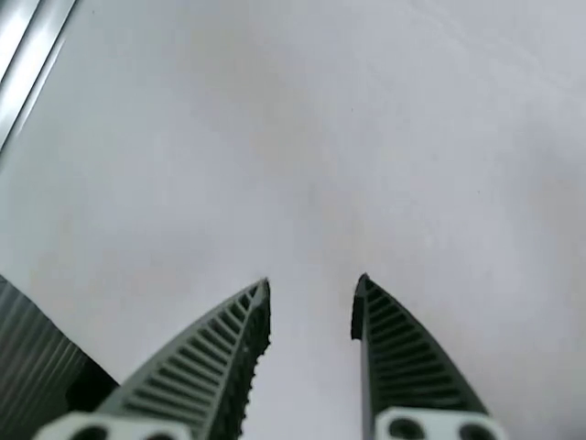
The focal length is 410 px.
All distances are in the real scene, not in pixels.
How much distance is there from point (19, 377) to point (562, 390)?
46.4cm

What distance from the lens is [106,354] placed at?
10.82 inches

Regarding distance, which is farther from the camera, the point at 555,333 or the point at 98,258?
the point at 98,258

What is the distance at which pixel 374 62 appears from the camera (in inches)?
8.45

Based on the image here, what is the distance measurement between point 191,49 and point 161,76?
0.02 meters

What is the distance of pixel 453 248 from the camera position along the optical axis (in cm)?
21.8

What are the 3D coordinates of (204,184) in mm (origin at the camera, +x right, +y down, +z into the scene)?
(-52, -21, 243)

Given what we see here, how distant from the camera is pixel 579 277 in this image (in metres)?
0.21

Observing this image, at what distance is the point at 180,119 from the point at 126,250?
88mm

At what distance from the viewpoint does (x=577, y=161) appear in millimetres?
200

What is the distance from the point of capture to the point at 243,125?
234mm

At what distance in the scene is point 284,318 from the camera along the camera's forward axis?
0.24 meters

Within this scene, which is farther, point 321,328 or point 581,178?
point 321,328

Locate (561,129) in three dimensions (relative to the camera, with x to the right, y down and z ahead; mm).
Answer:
(130, -43, 200)

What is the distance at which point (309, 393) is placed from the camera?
0.815 ft

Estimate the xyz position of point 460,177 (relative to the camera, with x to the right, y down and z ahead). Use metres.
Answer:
(0.086, -0.022, 0.213)

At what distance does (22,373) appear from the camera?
412 mm

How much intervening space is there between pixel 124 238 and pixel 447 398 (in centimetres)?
22.2

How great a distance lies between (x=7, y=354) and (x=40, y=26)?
297 mm

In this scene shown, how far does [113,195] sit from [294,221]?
0.11m

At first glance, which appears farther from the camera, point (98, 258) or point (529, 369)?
point (98, 258)
